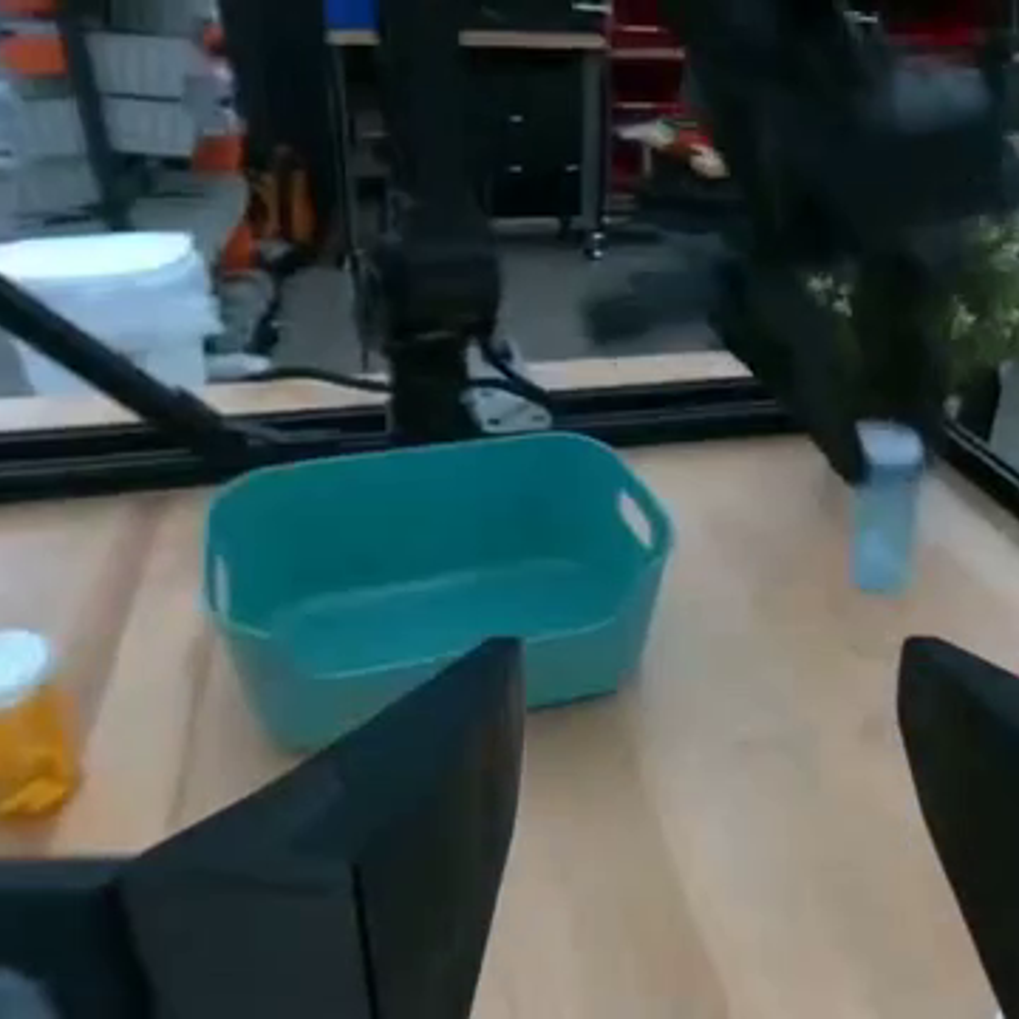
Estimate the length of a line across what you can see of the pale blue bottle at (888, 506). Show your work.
True size: about 6.6 cm
Endpoints: (884, 593), (892, 423)
Size in the image = sqrt((892 - 884)^2 + (593 - 423)^2) = 170 px
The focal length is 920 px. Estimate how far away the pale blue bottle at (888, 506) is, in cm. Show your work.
Distance = focal length * true size / size in the image = 920 * 6.6 / 170 = 35.7 cm
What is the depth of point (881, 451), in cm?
33.5
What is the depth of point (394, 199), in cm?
56.3
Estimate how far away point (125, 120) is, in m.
2.23
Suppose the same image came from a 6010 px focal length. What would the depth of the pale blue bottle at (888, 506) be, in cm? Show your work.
Distance = focal length * true size / size in the image = 6010 * 6.6 / 170 = 233.3 cm
